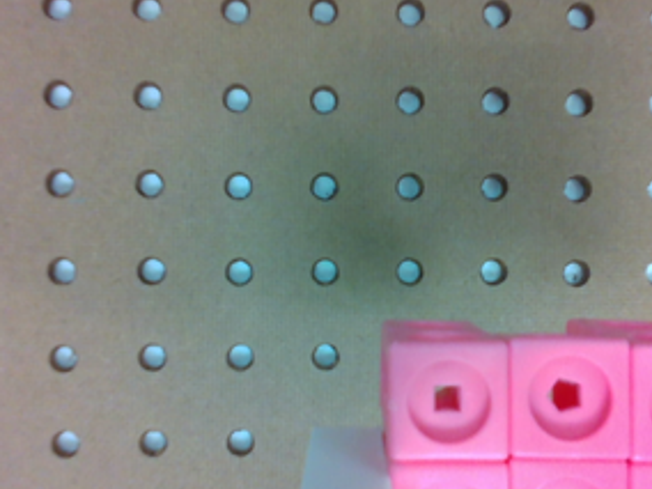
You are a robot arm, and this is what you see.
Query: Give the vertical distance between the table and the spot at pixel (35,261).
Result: 0.0 cm
